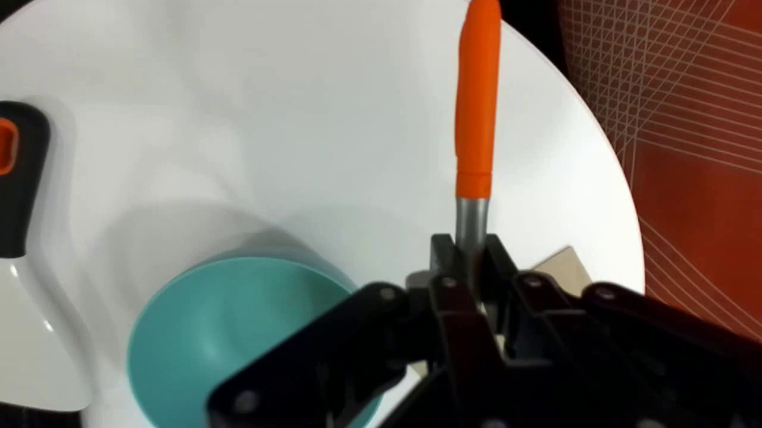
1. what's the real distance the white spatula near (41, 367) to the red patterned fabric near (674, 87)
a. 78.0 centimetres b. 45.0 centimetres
a. 78.0 centimetres
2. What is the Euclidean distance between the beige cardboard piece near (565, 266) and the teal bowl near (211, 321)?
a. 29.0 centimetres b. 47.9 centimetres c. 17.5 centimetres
a. 29.0 centimetres
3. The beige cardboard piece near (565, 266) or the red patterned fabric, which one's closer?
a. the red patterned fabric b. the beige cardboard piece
b. the beige cardboard piece
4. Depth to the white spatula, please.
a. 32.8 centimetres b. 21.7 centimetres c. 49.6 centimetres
a. 32.8 centimetres
